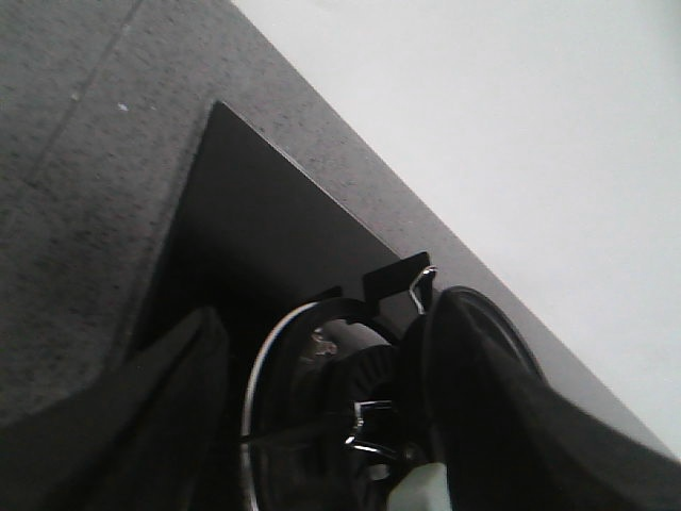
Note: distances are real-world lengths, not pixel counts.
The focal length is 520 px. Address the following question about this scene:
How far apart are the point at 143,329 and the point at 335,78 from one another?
0.882 feet

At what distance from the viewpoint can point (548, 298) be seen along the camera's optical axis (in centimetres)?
63.0

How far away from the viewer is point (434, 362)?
12.0cm

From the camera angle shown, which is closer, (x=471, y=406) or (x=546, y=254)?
(x=471, y=406)

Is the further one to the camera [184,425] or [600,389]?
[600,389]

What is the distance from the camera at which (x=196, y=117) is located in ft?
1.00

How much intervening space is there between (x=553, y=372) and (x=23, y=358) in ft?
1.94

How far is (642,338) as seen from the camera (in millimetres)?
678

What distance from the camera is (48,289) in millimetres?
201

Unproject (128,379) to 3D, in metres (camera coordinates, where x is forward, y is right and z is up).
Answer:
(0.083, -0.033, -0.023)

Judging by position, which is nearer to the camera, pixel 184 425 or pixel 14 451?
pixel 14 451

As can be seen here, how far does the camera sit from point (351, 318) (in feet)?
1.03

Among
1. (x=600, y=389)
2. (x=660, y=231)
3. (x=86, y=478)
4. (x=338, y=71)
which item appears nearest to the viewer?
(x=86, y=478)

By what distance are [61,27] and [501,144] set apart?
1.120ft

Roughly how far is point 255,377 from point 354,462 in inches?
2.32

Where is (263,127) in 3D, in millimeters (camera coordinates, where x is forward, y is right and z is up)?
(352, -53, 71)

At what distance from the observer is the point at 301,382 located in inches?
10.06

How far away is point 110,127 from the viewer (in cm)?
25.2

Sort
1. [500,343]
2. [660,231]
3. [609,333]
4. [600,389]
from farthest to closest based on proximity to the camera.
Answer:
[600,389]
[609,333]
[660,231]
[500,343]

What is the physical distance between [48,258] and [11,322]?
29 mm

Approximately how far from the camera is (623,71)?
1.283 ft

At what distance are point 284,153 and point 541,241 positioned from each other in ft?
1.06

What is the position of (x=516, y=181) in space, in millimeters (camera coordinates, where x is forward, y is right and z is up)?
(488, 163, 47)
